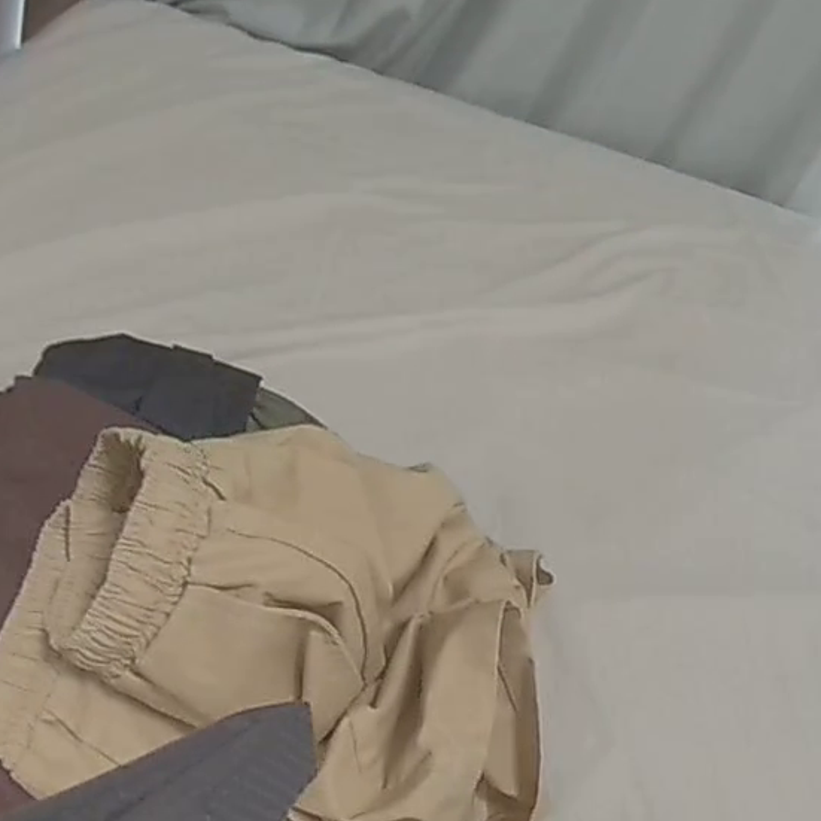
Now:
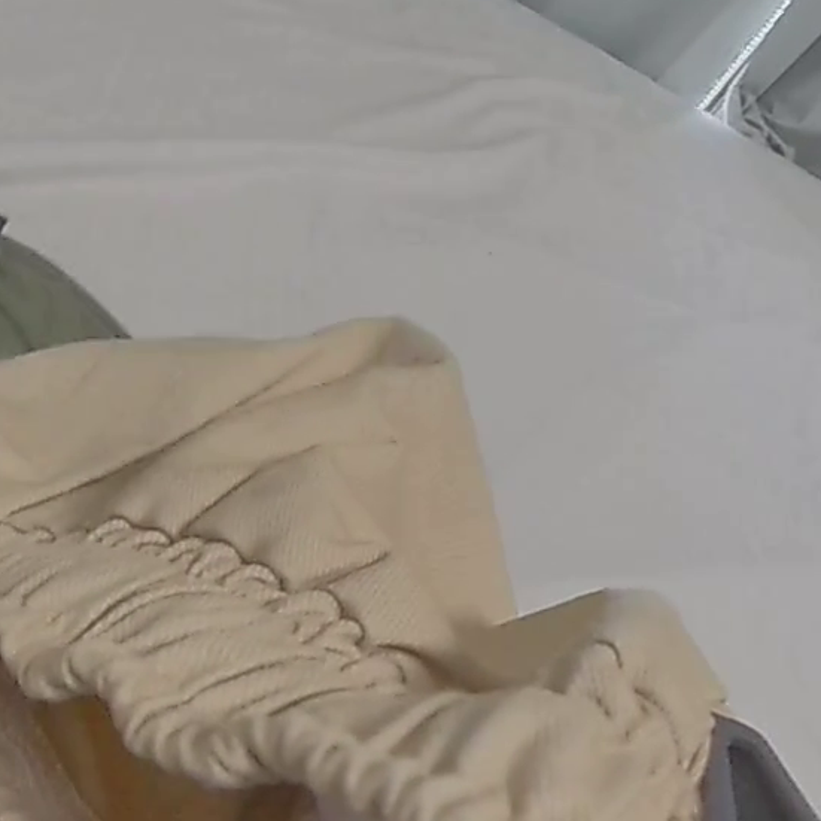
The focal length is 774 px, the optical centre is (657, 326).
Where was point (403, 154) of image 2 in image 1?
[537, 308]
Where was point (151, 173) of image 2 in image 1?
[352, 343]
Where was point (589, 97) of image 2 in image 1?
[710, 234]
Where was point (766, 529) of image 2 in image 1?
out of view
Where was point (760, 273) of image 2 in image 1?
out of view
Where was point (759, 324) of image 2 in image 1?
out of view
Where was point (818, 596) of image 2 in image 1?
out of view
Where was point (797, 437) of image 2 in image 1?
out of view
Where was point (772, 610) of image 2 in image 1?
out of view
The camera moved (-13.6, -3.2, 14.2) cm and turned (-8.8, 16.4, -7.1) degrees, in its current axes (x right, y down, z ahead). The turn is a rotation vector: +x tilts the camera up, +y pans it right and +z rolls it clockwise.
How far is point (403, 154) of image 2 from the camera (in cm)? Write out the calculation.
Match in image 1: (537, 308)
Lens distortion: too large to triangulate
Depth by eye ≈ 57.7 cm
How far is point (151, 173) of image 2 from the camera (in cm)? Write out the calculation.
Match in image 1: (352, 343)
Lens distortion: too large to triangulate
Depth by eye ≈ 37.9 cm
